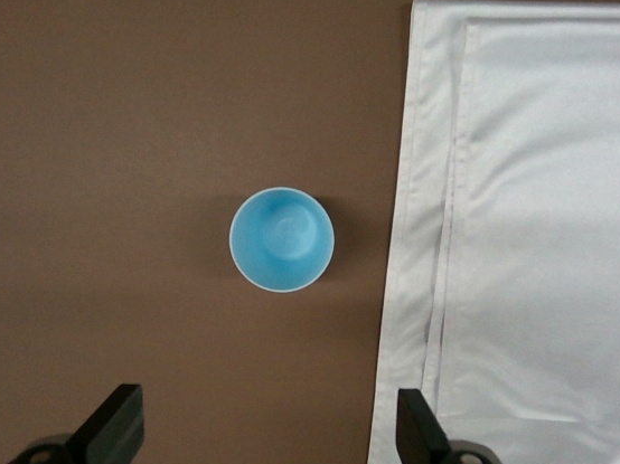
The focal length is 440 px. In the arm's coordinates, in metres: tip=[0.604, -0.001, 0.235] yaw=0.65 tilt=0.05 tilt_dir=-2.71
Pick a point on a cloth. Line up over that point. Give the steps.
Cloth: at (522, 236)
Going straight down, the gripper lands at: (300, 291)
Offset right in the image ≈ 0.199 m
Offset up in the image ≈ 0.047 m
Image right, in the arm's axes = (cos(yaw), sin(yaw)) = (cos(0.65), sin(0.65)) = (0.796, 0.605)
Image up, in the arm's axes = (-sin(yaw), cos(yaw)) = (-0.605, 0.796)
Move = offset right * image right + offset up * image up = 0.199 * (0.796, 0.605) + 0.047 * (-0.605, 0.796) = (0.130, 0.158) m
Target = tip + move = (0.604, -0.001) + (0.130, 0.158) = (0.734, 0.157) m
Length of the move = sqrt(0.130^2 + 0.158^2) = 0.205 m
Lined up already (within 0.02 m)? 0.205 >= 0.02, so no
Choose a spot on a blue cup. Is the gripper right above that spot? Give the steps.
Blue cup: at (280, 230)
Going straight down, the gripper lands at: (300, 291)
Offset right in the image ≈ -0.016 m
Offset up in the image ≈ 0.056 m
Image right, in the arm's axes = (cos(yaw), sin(yaw)) = (cos(0.65), sin(0.65)) = (0.796, 0.605)
Image up, in the arm's axes = (-sin(yaw), cos(yaw)) = (-0.605, 0.796)
Move = offset right * image right + offset up * image up = -0.016 * (0.796, 0.605) + 0.056 * (-0.605, 0.796) = (-0.047, 0.035) m
Target = tip + move = (0.604, -0.001) + (-0.047, 0.035) = (0.557, 0.034) m
Length of the move = sqrt((-0.047)^2 + 0.035^2) = 0.059 m
Lined up (within 0.02 m)? 0.059 >= 0.02, so no
